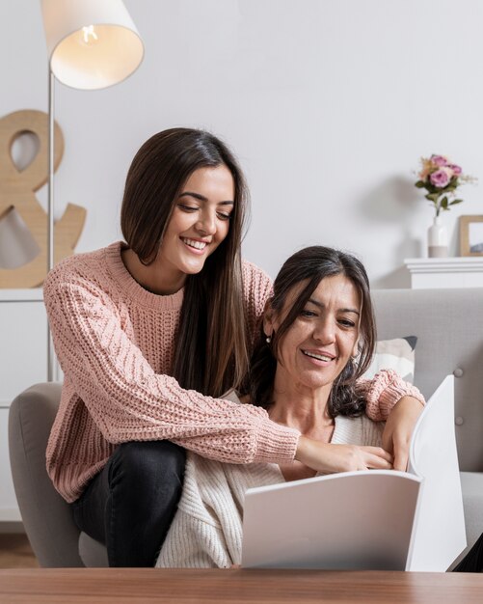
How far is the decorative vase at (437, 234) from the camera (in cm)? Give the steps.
Endpoints: (437, 216), (437, 258)
Physical span ≈ 16.9 cm
Span in pixels = 258 − 216 = 42 px
Focal length ≈ 840 px
Depth = focal length × physical span / span in pixels = 840 × 16.9 / 42 = 338.0 cm
